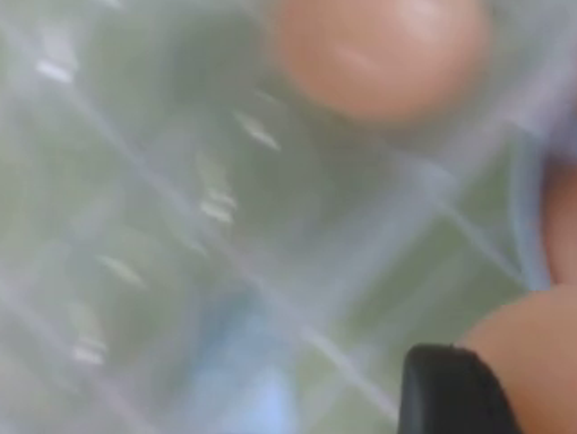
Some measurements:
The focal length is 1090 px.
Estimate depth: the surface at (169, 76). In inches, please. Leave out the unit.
11
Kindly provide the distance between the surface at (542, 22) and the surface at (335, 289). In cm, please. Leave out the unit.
9
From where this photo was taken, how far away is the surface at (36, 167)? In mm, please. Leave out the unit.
285
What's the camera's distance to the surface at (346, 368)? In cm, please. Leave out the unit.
29
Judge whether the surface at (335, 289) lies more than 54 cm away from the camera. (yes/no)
no
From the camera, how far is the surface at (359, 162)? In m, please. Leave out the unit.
0.29
